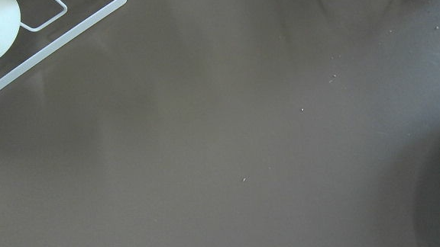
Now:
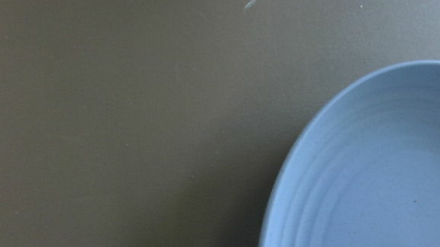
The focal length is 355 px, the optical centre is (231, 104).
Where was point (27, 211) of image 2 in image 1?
[370, 166]
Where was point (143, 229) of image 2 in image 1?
[422, 174]
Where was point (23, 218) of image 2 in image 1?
[369, 169]
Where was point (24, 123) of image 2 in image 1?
[361, 127]
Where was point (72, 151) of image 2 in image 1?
[384, 138]
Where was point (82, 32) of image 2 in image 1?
[378, 81]
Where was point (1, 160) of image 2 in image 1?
[355, 144]
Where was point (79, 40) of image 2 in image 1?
[377, 85]
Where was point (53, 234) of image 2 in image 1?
[383, 176]
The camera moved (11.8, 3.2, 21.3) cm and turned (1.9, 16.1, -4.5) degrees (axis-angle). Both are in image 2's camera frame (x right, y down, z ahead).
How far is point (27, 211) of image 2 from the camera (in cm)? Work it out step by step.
Same point in image 1: (370, 166)
Lens distortion: small
Corrected for the turn = (370, 166) rotated by (-1.9, -16.1, 4.5) degrees = (259, 180)
Parallax in x = 259 - 27 = 232 px
Pixels from centre = 259 - 231 = 28 px
Depth = (focal length * move right - pixels from centre * move ahead) / parallax = (355 * 11.8 - 28 * 21.3) / 232 = (4189 - 596.4) / 232 = 3592.6 / 232 = 15.5 cm
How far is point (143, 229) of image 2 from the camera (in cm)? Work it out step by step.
Same point in image 1: (422, 174)
Lens distortion: small
Corrected for the turn = (422, 174) rotated by (-1.9, -16.1, 4.5) degrees = (303, 189)
Parallax in x = 303 - 143 = 160 px
Pixels from centre = 303 - 231 = 72 px
Depth = (focal length * move right - pixels from centre * move ahead) / parallax = (355 * 11.8 - 72 * 21.3) / 160 = (4189 - 1533.6) / 160 = 2655.4 / 160 = 16.6 cm
